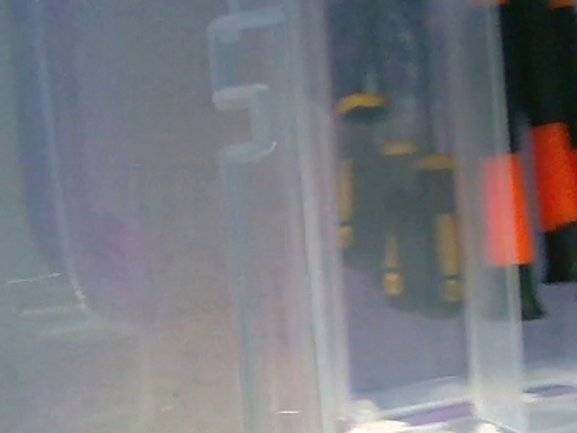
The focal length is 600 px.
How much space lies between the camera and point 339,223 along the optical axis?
1.014ft

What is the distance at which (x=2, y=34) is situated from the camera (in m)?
0.27

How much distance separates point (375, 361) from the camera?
31.1 cm

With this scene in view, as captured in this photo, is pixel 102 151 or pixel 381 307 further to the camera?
pixel 381 307

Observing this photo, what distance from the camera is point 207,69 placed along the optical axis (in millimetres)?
299

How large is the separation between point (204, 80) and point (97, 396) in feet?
0.52

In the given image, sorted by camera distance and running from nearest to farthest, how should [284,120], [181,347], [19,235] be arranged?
[19,235]
[181,347]
[284,120]

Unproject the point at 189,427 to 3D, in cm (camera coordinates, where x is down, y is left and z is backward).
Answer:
(10.2, 4.8, -27.9)

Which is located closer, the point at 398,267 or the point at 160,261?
the point at 160,261

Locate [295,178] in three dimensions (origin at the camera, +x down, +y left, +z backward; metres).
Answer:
(-0.018, -0.003, -0.302)

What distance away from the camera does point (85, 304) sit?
0.27m

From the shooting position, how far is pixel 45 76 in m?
0.27

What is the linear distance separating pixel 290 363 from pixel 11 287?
13.6 centimetres

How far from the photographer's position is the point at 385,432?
0.997ft

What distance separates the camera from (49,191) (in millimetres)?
267

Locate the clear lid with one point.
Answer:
(121, 214)

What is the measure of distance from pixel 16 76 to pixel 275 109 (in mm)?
120

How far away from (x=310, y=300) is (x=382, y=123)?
0.10m
